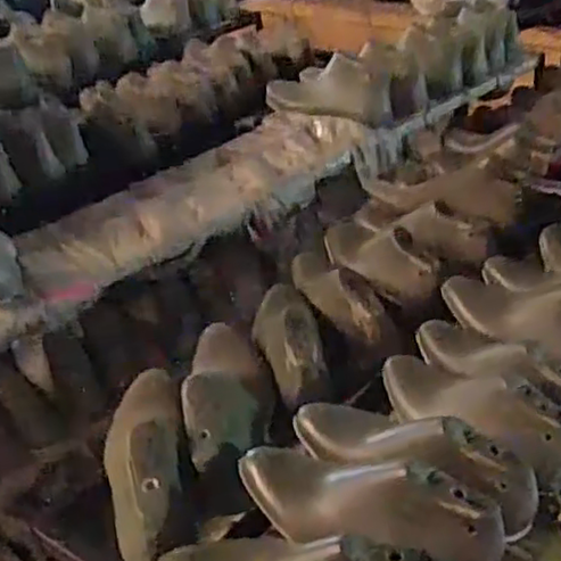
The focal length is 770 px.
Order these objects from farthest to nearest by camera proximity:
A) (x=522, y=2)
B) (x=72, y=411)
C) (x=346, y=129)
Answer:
1. (x=522, y=2)
2. (x=346, y=129)
3. (x=72, y=411)

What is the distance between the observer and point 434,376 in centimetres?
73.0

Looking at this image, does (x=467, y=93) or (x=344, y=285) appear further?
(x=467, y=93)

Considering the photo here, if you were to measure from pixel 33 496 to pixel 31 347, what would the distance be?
22.5 cm

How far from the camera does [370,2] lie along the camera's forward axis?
7.577 feet

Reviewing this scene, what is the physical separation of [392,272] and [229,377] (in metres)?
0.289

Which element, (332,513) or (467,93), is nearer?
(332,513)

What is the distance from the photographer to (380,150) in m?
1.338

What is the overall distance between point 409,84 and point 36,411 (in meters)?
0.807

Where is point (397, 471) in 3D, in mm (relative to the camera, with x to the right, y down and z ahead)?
(92, 150, 583)

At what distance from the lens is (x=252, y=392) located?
0.860 metres

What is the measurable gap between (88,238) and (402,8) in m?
1.416

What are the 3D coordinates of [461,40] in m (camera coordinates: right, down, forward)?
(0.339, -0.441, 1.441)

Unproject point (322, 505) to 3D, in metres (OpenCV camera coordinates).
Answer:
(0.034, 0.183, 0.606)

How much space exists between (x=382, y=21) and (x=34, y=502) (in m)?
1.651

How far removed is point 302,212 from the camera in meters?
1.302

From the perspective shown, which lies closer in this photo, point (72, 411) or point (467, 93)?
point (72, 411)

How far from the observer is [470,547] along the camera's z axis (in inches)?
21.49

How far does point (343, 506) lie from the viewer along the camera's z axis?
59.6 cm

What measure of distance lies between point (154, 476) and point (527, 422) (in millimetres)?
335

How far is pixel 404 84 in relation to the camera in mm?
1341

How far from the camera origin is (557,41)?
1.737 meters

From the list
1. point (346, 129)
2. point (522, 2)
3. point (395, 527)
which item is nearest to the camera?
point (395, 527)
